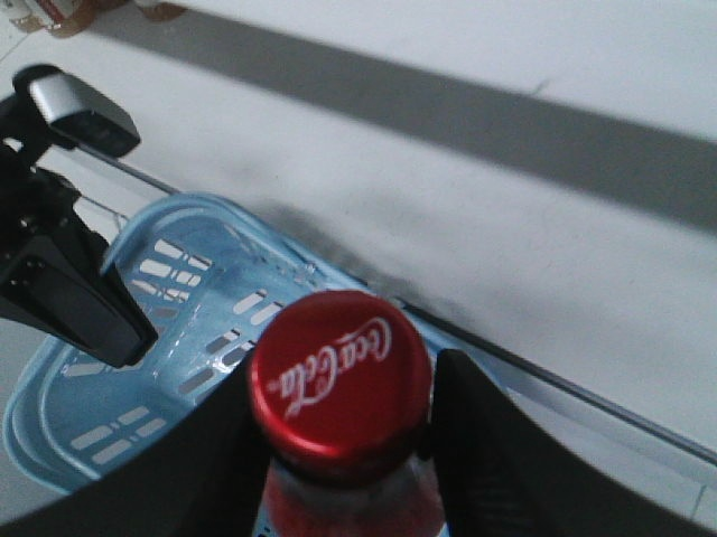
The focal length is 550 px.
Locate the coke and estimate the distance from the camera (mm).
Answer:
[338,375], 88 mm

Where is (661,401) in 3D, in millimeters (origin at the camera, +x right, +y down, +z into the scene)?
(182, 90, 332)

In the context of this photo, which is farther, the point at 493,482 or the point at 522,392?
the point at 522,392

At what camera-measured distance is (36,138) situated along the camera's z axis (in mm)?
282

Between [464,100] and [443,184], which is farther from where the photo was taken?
[464,100]

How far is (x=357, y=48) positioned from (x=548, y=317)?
0.340 meters

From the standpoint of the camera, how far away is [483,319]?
386 millimetres

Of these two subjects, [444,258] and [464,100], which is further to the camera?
[464,100]

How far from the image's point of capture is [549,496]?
0.068 m

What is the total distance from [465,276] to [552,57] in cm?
22.8

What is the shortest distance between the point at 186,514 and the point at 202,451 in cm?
1.6

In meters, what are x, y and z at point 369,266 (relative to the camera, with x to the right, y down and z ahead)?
(0.010, 0.013, 0.430)

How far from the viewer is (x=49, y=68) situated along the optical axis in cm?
26.7

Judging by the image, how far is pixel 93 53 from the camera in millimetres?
670

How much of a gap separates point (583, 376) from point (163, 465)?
0.328 m

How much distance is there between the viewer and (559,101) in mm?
467

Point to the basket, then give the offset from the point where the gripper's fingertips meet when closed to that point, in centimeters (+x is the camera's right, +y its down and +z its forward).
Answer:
(78,415), offset (-18.0, 7.8, 24.5)

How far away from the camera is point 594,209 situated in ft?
1.340

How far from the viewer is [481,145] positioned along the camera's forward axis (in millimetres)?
465
